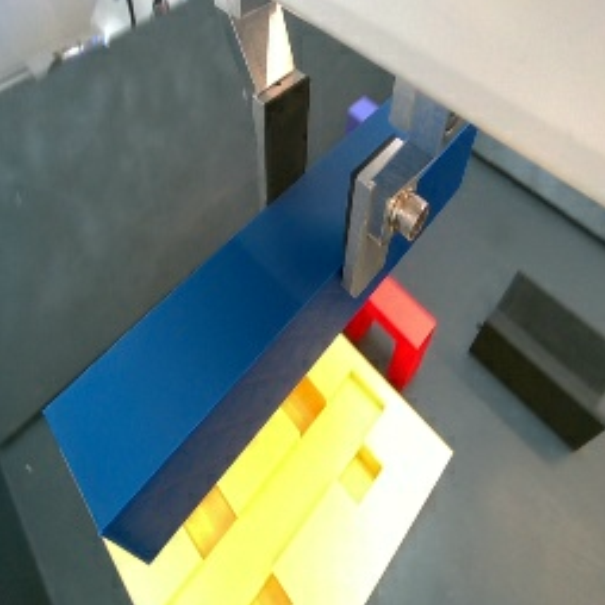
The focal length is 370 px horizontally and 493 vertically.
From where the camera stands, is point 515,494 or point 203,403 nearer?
point 203,403

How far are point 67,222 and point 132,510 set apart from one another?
338 mm

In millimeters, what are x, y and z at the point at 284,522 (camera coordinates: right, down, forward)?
(-14, 129, 290)

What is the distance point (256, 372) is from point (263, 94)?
3.12 inches

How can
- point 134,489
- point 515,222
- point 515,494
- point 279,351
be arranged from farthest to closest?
point 515,222
point 515,494
point 279,351
point 134,489

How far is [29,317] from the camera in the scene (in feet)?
1.172

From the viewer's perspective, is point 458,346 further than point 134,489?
Yes

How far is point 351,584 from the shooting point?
264mm

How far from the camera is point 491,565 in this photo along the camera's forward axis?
1.048ft

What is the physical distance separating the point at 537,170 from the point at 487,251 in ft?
0.430

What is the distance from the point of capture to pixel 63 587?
1.000 ft

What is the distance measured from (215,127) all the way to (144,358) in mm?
368

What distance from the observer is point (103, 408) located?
0.120m

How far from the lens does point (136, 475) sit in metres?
0.110

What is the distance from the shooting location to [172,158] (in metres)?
0.424

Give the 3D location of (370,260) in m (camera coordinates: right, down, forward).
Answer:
(0.026, -0.012, 0.143)

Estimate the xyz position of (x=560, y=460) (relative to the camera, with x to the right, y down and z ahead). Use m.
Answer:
(0.249, 0.115, 0.361)

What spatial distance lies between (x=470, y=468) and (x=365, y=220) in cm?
30.4

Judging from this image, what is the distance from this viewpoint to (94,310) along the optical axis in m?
0.388

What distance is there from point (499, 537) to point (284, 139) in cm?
32.6

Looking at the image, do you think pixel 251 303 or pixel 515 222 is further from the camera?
pixel 515 222

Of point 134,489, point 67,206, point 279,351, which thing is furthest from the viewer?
point 67,206

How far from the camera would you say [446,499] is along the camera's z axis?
0.344 m
